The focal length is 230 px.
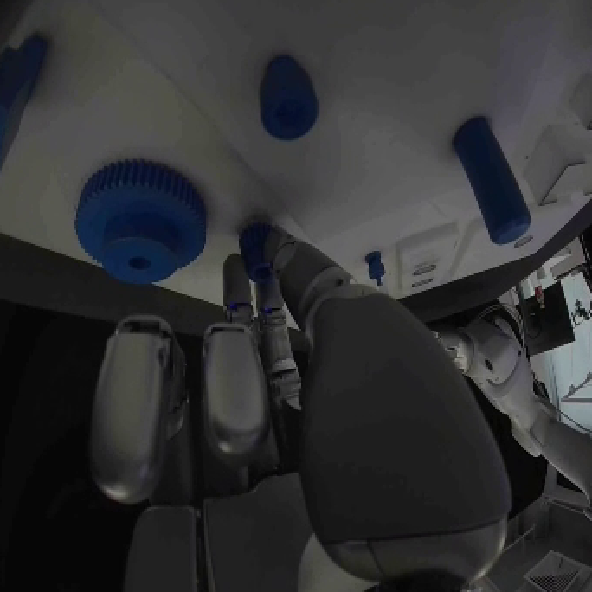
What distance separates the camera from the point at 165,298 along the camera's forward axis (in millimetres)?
184

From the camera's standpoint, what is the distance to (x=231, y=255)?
0.148m

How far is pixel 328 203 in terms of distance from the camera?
105mm

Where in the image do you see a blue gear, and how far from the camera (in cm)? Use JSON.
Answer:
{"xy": [141, 220], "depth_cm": 8.1}

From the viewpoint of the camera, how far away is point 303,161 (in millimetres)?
82

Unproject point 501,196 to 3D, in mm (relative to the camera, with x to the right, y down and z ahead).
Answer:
(68, -30, 58)

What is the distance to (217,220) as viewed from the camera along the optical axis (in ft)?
0.387

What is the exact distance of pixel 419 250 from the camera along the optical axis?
17.0cm

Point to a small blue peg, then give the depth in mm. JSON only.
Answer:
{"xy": [257, 239], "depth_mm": 124}

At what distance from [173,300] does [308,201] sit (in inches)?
5.78

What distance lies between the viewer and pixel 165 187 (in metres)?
0.080

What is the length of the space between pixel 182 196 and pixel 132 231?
2.3 centimetres

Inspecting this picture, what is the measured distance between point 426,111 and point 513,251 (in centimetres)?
25.4

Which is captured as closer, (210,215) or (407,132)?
(407,132)

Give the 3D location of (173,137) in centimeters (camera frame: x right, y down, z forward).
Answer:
(-4.5, -4.7, 7.3)

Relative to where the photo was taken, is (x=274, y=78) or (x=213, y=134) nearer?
(x=274, y=78)

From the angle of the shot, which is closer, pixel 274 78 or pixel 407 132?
pixel 274 78

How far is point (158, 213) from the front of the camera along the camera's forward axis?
0.084 meters
